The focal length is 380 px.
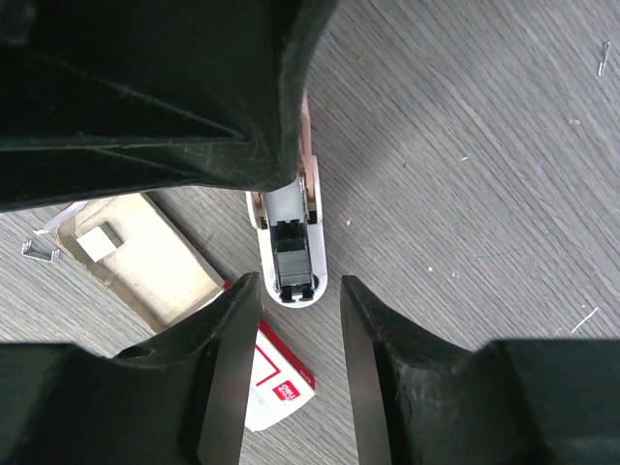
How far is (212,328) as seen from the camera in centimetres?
9.0

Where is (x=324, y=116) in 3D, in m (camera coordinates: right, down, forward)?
(0.008, -0.049, 0.155)

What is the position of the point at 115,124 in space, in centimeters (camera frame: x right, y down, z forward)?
(-2.8, -1.7, 5.6)

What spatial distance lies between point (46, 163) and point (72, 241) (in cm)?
10.4

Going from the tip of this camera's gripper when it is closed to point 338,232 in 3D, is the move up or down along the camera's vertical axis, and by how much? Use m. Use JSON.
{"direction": "up", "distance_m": 0.020}

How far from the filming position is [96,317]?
0.176 m

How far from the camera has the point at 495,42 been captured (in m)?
0.149

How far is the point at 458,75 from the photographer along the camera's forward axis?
15.2 cm

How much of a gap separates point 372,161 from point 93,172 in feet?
0.370

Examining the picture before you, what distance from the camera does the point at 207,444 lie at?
0.072 m

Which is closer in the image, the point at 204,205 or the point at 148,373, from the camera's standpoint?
the point at 148,373

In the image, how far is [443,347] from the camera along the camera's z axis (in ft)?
0.253

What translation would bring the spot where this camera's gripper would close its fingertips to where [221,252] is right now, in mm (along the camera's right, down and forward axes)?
(-35, -11, 20)

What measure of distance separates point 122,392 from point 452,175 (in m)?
0.153

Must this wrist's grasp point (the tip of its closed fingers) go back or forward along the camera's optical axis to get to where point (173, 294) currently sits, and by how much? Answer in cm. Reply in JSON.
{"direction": "forward", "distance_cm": 2.3}

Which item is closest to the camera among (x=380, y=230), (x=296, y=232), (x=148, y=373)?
(x=148, y=373)

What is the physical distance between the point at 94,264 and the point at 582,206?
21.8cm

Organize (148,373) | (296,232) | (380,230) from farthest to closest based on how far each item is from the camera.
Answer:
(380,230) > (296,232) > (148,373)

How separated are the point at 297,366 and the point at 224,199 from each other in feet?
0.279

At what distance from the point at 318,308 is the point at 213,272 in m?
0.051

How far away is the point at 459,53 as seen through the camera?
14.9 centimetres

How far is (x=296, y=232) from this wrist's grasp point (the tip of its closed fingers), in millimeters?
20

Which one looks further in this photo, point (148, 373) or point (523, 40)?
point (523, 40)

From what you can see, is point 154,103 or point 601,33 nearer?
point 154,103

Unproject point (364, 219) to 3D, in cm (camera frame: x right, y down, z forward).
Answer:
(2.6, -0.8, 16.8)

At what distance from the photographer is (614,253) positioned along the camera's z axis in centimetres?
17.7

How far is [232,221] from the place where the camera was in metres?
0.165
